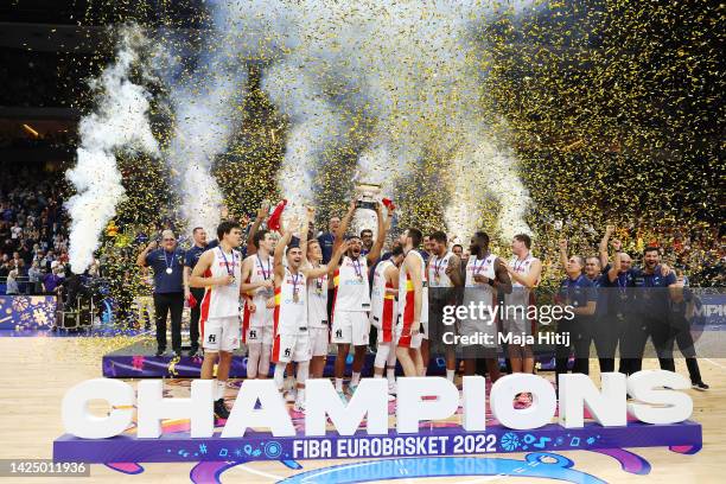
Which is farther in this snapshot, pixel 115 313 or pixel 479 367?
pixel 115 313

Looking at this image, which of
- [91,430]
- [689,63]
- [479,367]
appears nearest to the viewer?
[91,430]

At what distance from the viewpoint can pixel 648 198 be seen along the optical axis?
21.3m

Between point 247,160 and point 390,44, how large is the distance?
7.12 m

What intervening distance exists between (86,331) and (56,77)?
12.2 metres

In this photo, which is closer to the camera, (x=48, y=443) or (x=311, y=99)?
(x=48, y=443)

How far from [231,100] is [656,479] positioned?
18.3 metres

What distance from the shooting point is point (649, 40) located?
50.8ft

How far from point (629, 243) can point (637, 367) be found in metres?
10.2

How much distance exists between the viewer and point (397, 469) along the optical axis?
219 inches

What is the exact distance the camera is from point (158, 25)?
20328 mm

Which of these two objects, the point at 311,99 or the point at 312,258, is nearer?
the point at 312,258

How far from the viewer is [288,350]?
6898mm

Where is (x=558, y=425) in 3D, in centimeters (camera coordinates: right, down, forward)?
(165, 155, 616)

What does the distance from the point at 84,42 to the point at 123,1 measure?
8.62 feet

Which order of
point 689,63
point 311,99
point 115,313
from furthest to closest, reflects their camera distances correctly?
point 311,99, point 689,63, point 115,313

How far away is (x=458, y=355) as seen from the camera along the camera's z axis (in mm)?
8820

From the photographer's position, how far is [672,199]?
835 inches

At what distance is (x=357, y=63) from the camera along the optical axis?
18.2 metres

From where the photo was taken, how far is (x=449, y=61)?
16359 mm

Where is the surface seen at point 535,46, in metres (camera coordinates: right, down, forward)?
(3.99, -4.52, 16.91)

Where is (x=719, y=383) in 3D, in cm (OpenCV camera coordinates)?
(466, 185, 955)

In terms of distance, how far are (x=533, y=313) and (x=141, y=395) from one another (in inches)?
160
